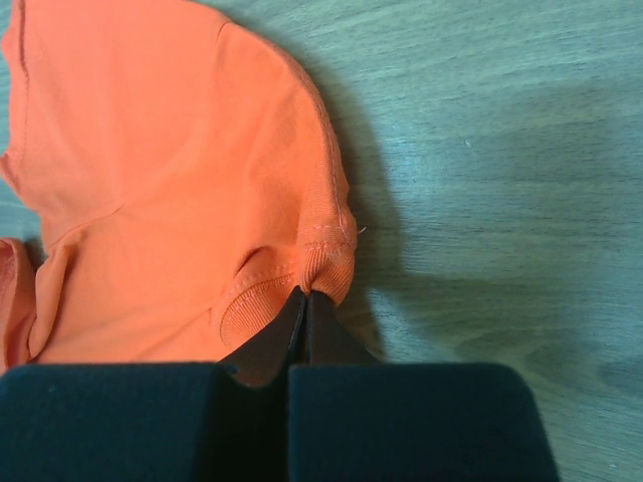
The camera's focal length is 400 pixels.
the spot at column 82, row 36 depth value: 22cm
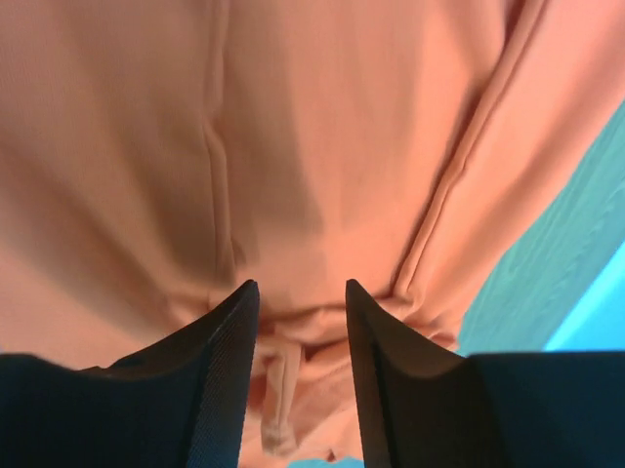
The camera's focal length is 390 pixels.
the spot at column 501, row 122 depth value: 15cm
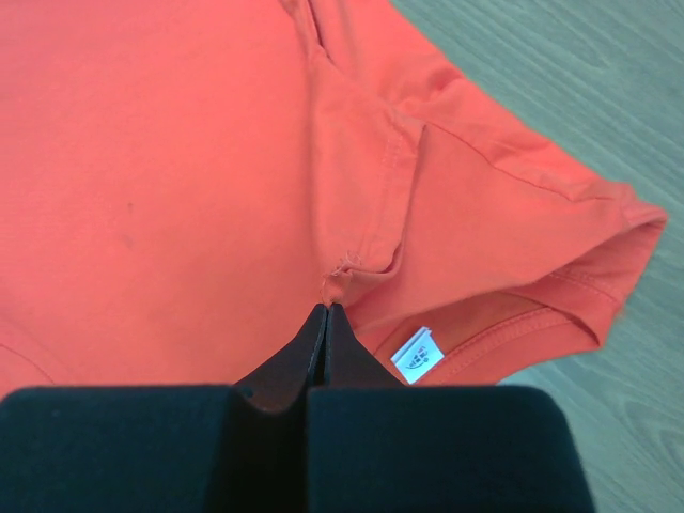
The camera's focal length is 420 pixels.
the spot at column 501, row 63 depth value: 27cm
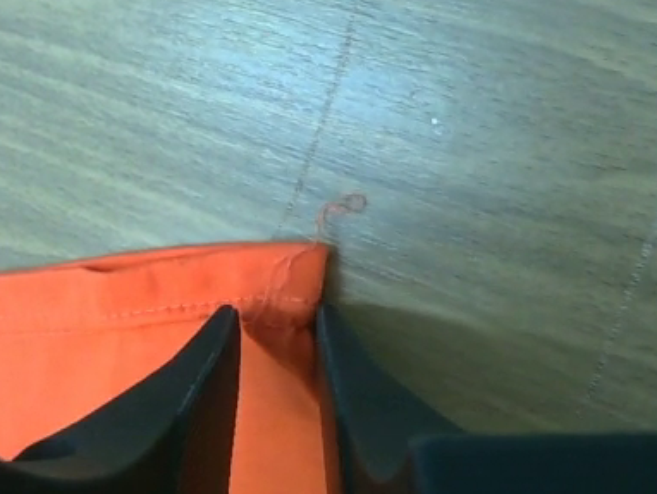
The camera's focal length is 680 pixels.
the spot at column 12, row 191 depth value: 19cm
